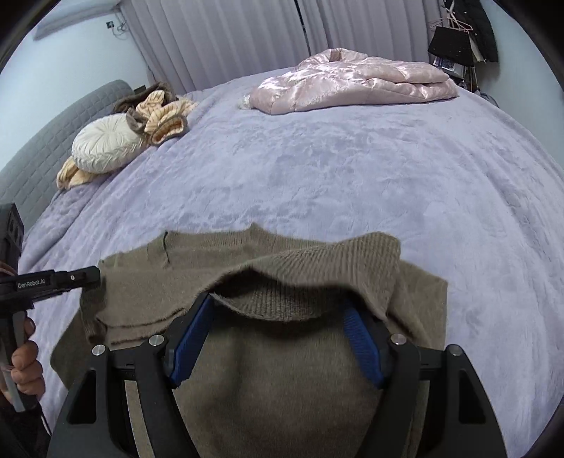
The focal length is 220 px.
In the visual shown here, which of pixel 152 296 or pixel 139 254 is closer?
pixel 152 296

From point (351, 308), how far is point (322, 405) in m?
0.071

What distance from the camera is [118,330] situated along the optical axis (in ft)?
0.559

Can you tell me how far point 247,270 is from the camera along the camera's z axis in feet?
0.451

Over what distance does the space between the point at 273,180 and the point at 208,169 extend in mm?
142

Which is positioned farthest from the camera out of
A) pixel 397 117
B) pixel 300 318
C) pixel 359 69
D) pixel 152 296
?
pixel 359 69

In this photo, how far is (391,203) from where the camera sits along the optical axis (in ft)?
0.650

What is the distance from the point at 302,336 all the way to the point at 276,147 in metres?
0.288

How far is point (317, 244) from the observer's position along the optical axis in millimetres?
189

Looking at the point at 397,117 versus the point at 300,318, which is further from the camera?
the point at 397,117

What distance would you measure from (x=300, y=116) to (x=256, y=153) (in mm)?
158

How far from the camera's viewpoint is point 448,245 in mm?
154

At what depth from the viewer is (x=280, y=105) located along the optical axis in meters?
0.455

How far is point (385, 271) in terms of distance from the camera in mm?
111

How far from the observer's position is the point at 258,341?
0.142 meters

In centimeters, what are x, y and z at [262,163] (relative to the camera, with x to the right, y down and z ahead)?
(-2.0, -11.3, 30.7)

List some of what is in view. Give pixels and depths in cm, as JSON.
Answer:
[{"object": "round cream pleated cushion", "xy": [105, 142], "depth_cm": 51.5}, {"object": "striped tan garment", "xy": [162, 116], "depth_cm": 59.2}, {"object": "shiny pink quilted jacket", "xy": [352, 82], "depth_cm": 35.5}, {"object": "bed", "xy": [352, 169], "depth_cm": 24.1}]

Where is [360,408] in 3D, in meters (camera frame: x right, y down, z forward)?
(0.052, 0.104, 0.097)
